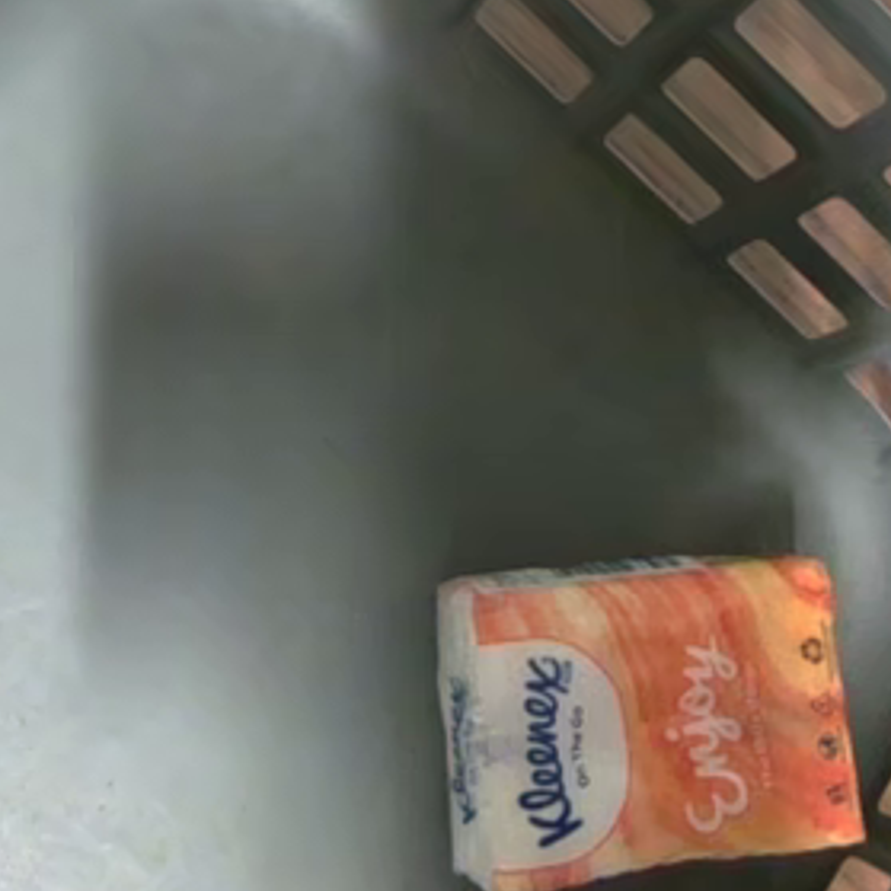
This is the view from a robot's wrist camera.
is the orange Kleenex pack at column 649, row 716 over 4 centimeters wide
Yep.
